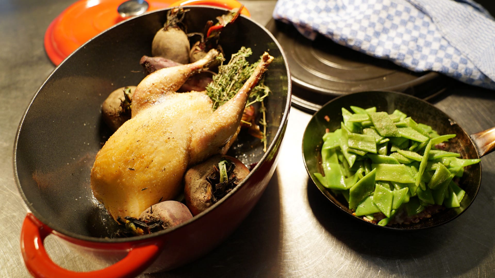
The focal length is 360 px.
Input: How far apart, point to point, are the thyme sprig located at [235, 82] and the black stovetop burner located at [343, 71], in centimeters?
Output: They're about 18.4 cm apart.
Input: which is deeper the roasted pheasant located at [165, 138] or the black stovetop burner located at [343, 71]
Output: My answer is the black stovetop burner.
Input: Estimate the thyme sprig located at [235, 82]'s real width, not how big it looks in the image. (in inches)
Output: That'd be about 2.6 in.
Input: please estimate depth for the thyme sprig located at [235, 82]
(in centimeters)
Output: It's roughly 42.3 cm from the lens.
